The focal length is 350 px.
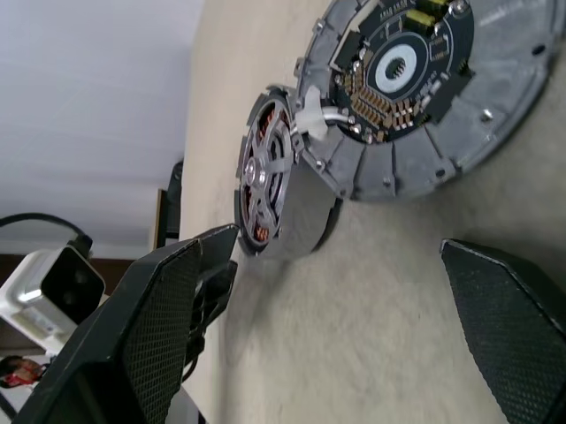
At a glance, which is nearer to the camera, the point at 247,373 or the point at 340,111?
the point at 340,111

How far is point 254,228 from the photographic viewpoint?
19.2 centimetres

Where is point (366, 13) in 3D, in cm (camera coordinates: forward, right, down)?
(12.4, 3.1, -7.1)

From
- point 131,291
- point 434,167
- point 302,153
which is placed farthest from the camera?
point 302,153

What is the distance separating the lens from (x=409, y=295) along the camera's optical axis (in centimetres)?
11.5

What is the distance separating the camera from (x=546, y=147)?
0.266 ft

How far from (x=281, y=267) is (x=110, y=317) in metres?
0.161

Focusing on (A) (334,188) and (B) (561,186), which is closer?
(B) (561,186)

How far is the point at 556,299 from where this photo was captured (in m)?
0.064

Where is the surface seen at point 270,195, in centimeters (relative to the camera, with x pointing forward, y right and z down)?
(17.2, -0.4, -0.8)

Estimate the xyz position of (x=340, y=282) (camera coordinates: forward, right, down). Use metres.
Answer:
(0.157, 0.028, 0.032)

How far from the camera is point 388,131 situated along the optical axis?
4.21 inches

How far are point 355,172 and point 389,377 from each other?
0.237 feet

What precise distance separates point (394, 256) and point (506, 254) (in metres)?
0.048

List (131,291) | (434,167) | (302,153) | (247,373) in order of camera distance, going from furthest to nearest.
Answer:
(247,373)
(302,153)
(434,167)
(131,291)

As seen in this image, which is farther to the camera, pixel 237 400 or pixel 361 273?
pixel 237 400

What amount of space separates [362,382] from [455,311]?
0.180 feet

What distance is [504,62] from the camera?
8.1cm

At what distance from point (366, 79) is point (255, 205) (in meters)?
0.093

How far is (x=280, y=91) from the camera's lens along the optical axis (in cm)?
17.3

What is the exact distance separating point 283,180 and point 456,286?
3.42 inches

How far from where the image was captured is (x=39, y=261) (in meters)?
0.209

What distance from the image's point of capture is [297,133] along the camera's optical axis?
5.54 inches
